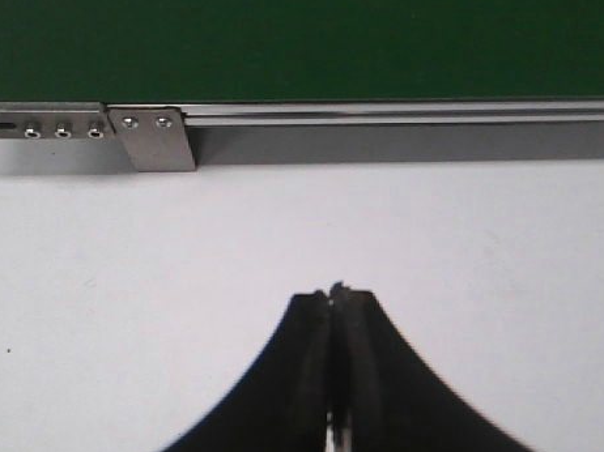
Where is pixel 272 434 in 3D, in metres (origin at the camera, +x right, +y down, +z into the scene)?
(-0.003, 0.023, 0.072)

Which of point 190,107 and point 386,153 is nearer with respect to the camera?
point 190,107

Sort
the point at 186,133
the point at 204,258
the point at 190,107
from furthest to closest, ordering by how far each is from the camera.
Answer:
the point at 204,258 > the point at 186,133 > the point at 190,107

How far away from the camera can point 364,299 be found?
0.120 metres

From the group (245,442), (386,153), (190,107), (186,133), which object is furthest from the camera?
(386,153)

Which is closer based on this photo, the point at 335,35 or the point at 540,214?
the point at 335,35

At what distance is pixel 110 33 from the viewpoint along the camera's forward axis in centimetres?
31.2

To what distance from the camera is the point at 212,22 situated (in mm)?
316

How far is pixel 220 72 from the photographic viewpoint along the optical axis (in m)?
0.306

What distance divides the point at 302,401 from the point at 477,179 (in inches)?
11.94

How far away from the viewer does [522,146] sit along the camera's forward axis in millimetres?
372

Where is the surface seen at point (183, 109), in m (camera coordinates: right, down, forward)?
(-0.055, -0.055, 0.300)

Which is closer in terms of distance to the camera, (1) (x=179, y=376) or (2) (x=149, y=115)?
(2) (x=149, y=115)

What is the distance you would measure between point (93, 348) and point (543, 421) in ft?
0.743

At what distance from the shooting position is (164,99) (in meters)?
0.300

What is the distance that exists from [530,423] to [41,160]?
29.4 centimetres

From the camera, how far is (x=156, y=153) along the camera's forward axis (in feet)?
1.108

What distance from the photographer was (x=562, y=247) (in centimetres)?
35.2

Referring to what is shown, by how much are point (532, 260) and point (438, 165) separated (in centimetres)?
7.4

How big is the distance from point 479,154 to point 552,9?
8.9 cm

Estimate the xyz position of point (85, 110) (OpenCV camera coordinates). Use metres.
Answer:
(-0.098, -0.053, 0.295)

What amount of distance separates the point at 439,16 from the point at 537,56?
5.3cm

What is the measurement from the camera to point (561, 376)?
12.96 inches
